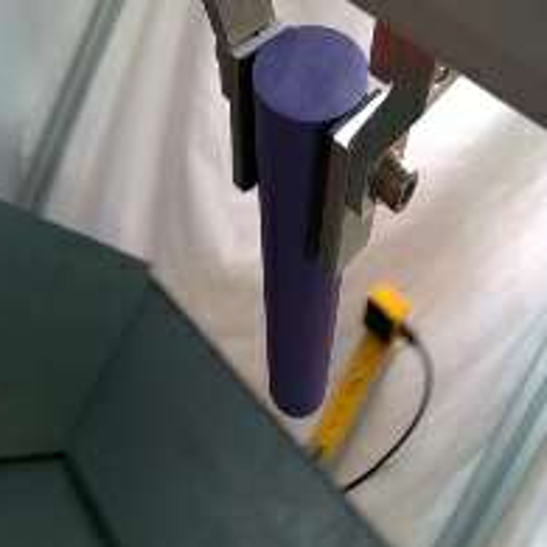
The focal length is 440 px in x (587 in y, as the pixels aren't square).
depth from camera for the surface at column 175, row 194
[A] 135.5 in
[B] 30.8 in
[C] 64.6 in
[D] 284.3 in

[B]

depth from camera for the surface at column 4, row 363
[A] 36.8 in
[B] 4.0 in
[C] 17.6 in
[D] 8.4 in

[C]

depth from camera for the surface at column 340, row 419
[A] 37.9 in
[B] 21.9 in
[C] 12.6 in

[B]

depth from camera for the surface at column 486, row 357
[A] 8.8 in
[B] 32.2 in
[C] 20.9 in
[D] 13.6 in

[C]

